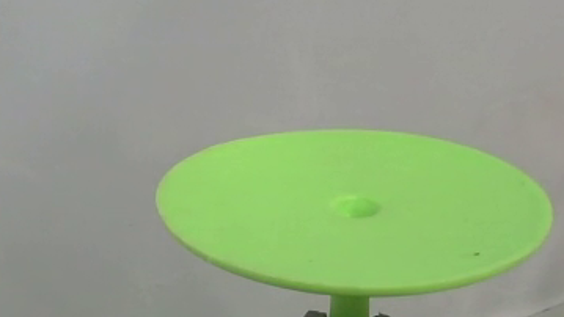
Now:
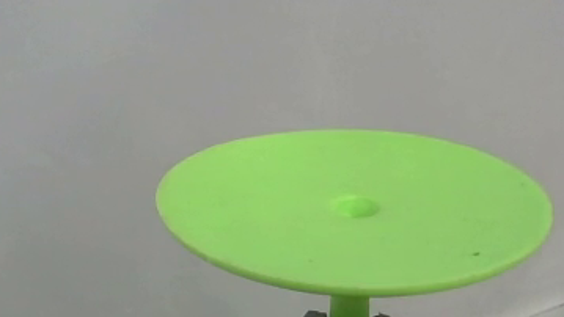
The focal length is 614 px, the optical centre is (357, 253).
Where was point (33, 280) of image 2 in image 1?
[16, 289]
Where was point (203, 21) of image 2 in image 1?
[183, 33]
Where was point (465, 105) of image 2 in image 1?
[446, 115]
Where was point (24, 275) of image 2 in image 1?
[6, 284]
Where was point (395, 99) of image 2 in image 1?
[375, 109]
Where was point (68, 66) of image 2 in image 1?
[49, 78]
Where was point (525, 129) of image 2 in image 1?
[505, 137]
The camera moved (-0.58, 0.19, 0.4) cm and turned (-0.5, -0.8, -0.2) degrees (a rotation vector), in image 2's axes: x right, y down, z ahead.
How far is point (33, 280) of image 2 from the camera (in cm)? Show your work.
In image 1: (16, 289)
Lens distortion: small
With the camera's turn undone = (16, 289) rotated by (0.5, 0.8, 0.2) degrees = (27, 282)
Parallax in x = 27 - 33 = -6 px, too small to triangulate
Depth by eye: about 35.9 cm
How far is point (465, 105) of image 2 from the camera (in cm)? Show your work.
In image 1: (446, 115)
Lens distortion: small
With the camera's turn undone = (446, 115) rotated by (0.5, 0.8, 0.2) degrees = (455, 109)
Parallax in x = 455 - 465 = -10 px
Pixels from centre = 455 - 357 = 98 px
Depth = (focal length * move right - pixels from centre * move ahead) / parallax = (614 * (-0.58) - 98 * 0.4) / (-10) = (-356.12 - 39.2) / (-10) = -395.32 / (-10) = 39.5 cm
